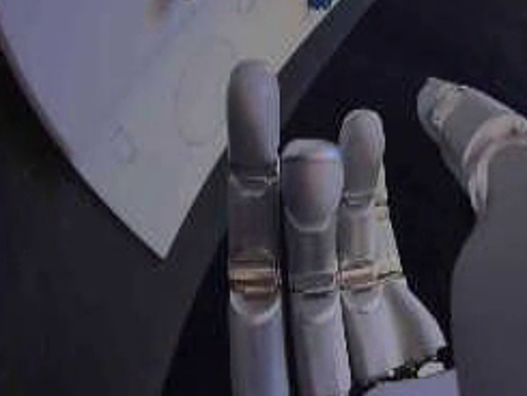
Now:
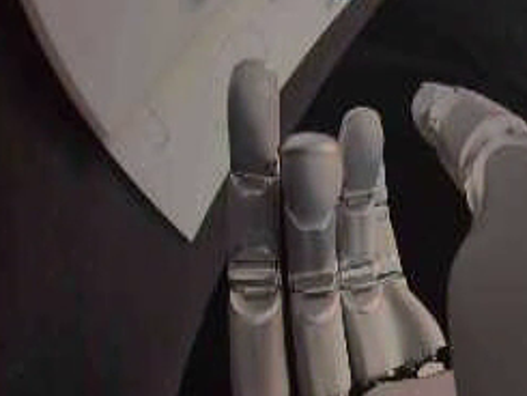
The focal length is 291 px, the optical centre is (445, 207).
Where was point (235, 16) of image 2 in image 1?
[203, 28]
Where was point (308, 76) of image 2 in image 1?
[286, 89]
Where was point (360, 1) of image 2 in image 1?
[338, 12]
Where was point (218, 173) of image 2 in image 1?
[188, 189]
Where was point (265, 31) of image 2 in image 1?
[236, 43]
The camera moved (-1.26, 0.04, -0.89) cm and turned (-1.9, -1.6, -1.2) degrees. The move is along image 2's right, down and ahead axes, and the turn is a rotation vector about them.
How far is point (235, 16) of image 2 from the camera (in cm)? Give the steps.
Same point in image 1: (203, 28)
Lens distortion: too large to triangulate
Estimated depth ~ 14.2 cm
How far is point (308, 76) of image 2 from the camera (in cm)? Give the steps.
Same point in image 1: (286, 89)
Lens distortion: too large to triangulate
Estimated depth ~ 31.2 cm
